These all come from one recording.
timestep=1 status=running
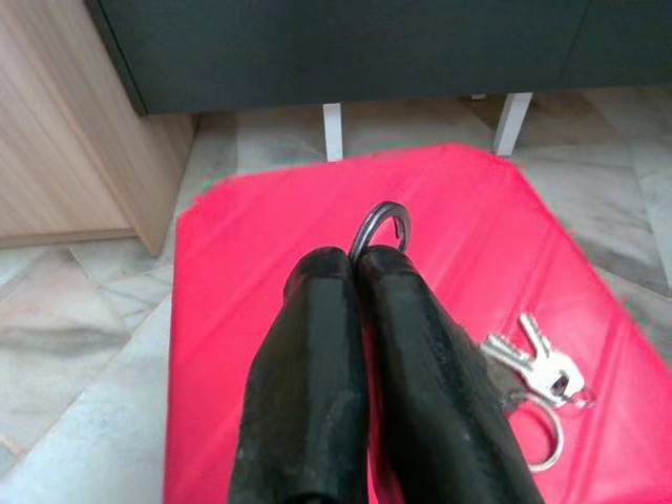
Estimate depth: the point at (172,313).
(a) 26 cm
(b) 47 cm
a
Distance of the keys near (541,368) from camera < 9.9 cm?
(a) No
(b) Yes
a
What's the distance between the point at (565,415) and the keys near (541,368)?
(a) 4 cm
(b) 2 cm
b
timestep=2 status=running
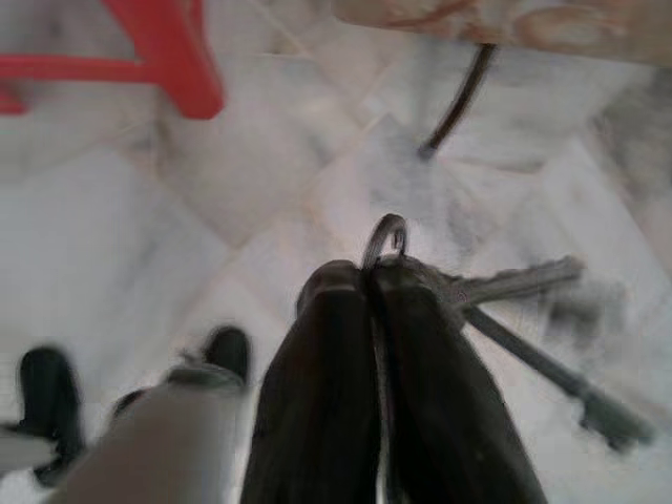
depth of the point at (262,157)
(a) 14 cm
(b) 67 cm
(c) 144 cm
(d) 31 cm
b
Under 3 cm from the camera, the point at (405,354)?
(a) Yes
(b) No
b
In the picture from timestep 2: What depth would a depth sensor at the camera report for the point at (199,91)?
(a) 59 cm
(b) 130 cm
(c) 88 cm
a
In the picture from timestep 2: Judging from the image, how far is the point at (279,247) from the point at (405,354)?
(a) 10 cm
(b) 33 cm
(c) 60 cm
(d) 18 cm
c
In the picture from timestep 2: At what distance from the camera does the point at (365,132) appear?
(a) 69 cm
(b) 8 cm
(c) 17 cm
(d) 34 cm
a
